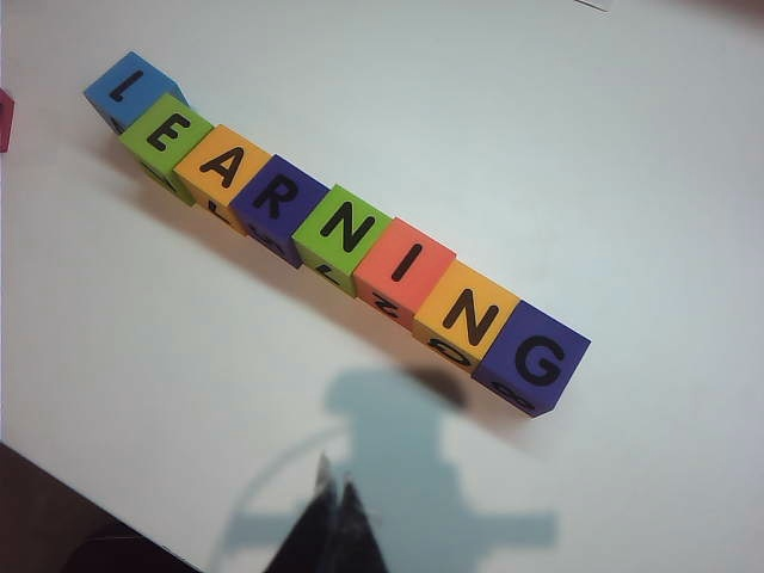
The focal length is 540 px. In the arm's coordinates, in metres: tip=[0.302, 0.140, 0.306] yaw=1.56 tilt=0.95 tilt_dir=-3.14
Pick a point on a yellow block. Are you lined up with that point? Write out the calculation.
Yellow block: at (466, 310)
Going straight down, the gripper lands at: (382, 508)
Error right in the image: about 0.052 m
Error up in the image: about 0.118 m
Image right, in the arm's axes = (cos(yaw), sin(yaw)) = (cos(1.56), sin(1.56)) = (0.011, 1.000)
Image up, in the arm's axes = (-sin(yaw), cos(yaw)) = (-1.000, 0.011)
Move = error right * image right + error up * image up = 0.052 * (0.011, 1.000) + 0.118 * (-1.000, 0.011) = (-0.117, 0.053) m
New position = tip + move = (0.302, 0.140) + (-0.117, 0.053) = (0.185, 0.193) m
Length of the move = sqrt((-0.117)^2 + 0.053^2) = 0.128 m
Lined up (within 0.02 m)? 0.128 >= 0.02, so no
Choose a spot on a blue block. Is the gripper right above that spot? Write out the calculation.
Blue block: at (529, 364)
Going straight down, the gripper lands at: (382, 508)
Error right in the image: about 0.090 m
Error up in the image: about 0.084 m
Image right, in the arm's axes = (cos(yaw), sin(yaw)) = (cos(1.56), sin(1.56)) = (0.011, 1.000)
Image up, in the arm's axes = (-sin(yaw), cos(yaw)) = (-1.000, 0.011)
Move = error right * image right + error up * image up = 0.090 * (0.011, 1.000) + 0.084 * (-1.000, 0.011) = (-0.083, 0.091) m
New position = tip + move = (0.302, 0.140) + (-0.083, 0.091) = (0.219, 0.231) m
Length of the move = sqrt((-0.083)^2 + 0.091^2) = 0.123 m
Lined up (within 0.02 m)? 0.123 >= 0.02, so no
